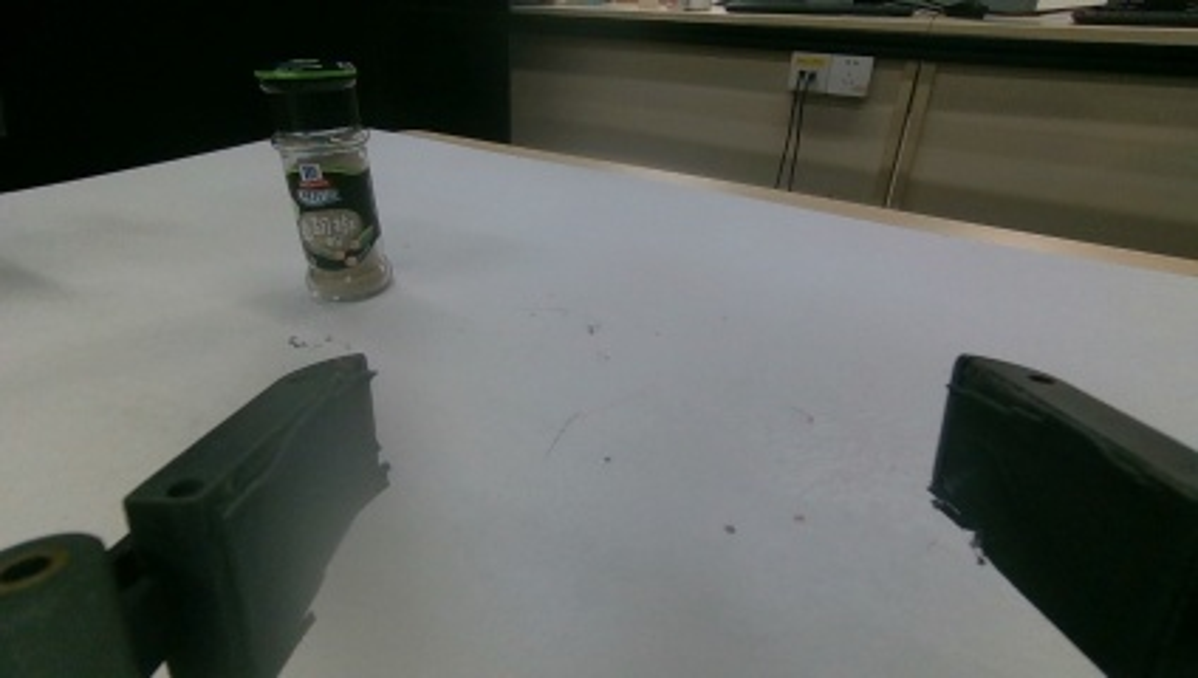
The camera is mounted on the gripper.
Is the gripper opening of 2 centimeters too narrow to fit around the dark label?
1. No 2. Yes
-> 2.
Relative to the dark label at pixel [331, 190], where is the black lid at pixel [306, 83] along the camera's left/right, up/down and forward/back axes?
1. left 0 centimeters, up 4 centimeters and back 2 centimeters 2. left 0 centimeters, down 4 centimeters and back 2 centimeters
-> 1.
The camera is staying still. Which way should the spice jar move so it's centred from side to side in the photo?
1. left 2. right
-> 2.
